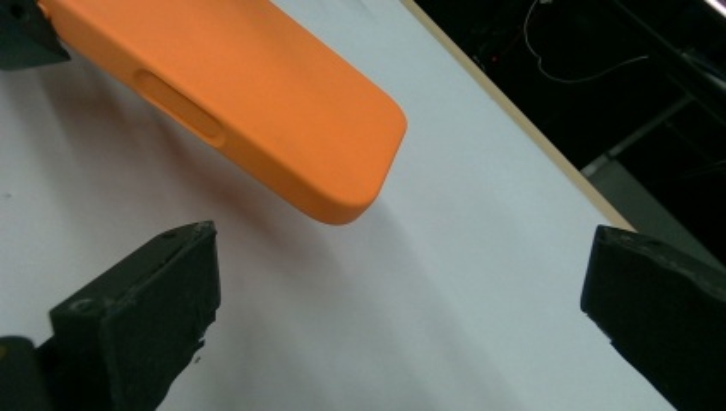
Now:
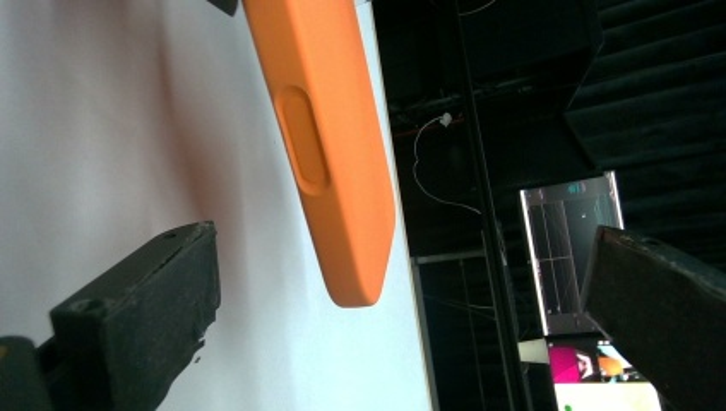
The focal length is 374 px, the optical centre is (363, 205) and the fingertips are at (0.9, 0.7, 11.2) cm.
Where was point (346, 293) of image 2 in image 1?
[319, 209]
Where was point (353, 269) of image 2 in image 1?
[310, 188]
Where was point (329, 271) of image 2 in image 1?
[292, 199]
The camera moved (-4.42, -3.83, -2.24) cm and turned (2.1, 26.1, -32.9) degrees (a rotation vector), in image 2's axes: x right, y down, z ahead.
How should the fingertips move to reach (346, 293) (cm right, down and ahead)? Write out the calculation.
In image 1: (319, 209)
Lens distortion: small
With the camera's turn undone = (319, 209) rotated by (-2.1, -26.1, 32.9) degrees = (135, 141)
Parallax in x = 135 - 346 = -211 px
Pixels from centre = 135 - 363 = -228 px
Depth = (focal length · move right - pixels from centre · move ahead) / parallax = (374 · (-4.42) - (-228) · (-2.24)) / (-211) = (-1653.08 - 510.72) / (-211) = -2163.8 / (-211) = 10.3 cm
Right of the camera = (x - centre x) · depth / focal length = (346 - 363) · 10.3 / 374 = -0.5 cm
Down from the camera = (y - centre y) · depth / focal length = (293 - 205) · 10.3 / 374 = 2.4 cm
Offset = (right, down, depth) - fingertips = (-0.5, 2.4, 10.3) - (0.9, 0.7, 11.2) = (-1.4, 1.7, -0.9) cm
If I closed now, would that point be between the fingertips? maybe
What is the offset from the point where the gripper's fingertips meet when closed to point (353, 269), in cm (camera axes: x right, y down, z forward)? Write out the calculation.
In image 1: (310, 188)
Lens distortion: small
With the camera's turn undone = (310, 188) rotated by (-2.1, -26.1, 32.9) degrees = (140, 115)
Parallax in x = 140 - 353 = -213 px
Pixels from centre = 140 - 363 = -223 px
Depth = (focal length · move right - pixels from centre · move ahead) / parallax = (374 · (-4.42) - (-223) · (-2.24)) / (-213) = (-1653.08 - 499.52) / (-213) = -2152.6 / (-213) = 10.1 cm
Right of the camera = (x - centre x) · depth / focal length = (353 - 363) · 10.1 / 374 = -0.3 cm
Down from the camera = (y - centre y) · depth / focal length = (269 - 205) · 10.1 / 374 = 1.7 cm
Offset = (right, down, depth) - fingertips = (-0.3, 1.7, 10.1) - (0.9, 0.7, 11.2) = (-1.2, 1.0, -1.1) cm
If I closed now, would that point be between the fingertips? yes
